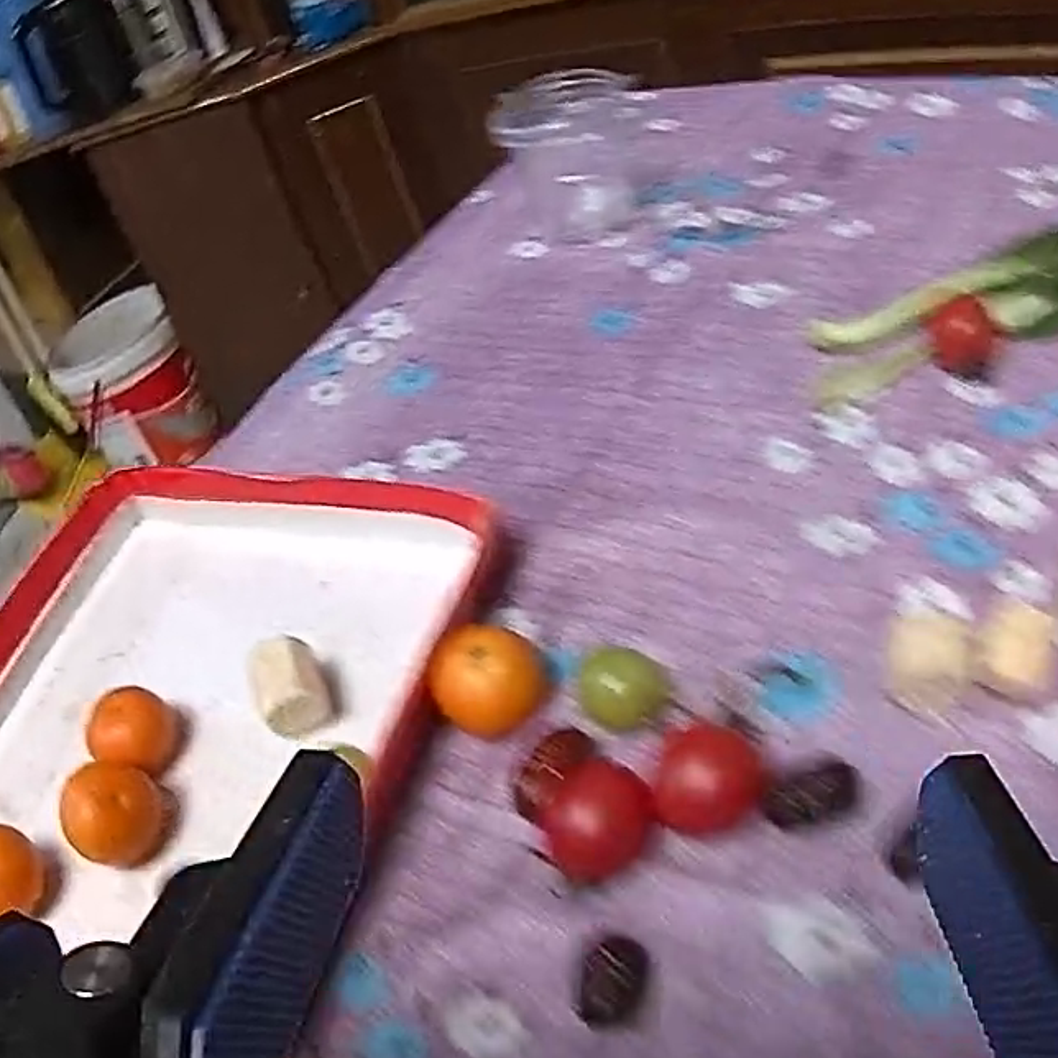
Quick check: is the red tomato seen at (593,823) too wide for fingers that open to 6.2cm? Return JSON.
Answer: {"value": false}
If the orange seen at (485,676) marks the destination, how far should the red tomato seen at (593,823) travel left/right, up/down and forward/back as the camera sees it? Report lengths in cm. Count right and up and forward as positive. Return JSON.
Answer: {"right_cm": -3.5, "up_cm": 3.2, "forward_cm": 4.7}
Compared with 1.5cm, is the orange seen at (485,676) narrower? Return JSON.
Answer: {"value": false}
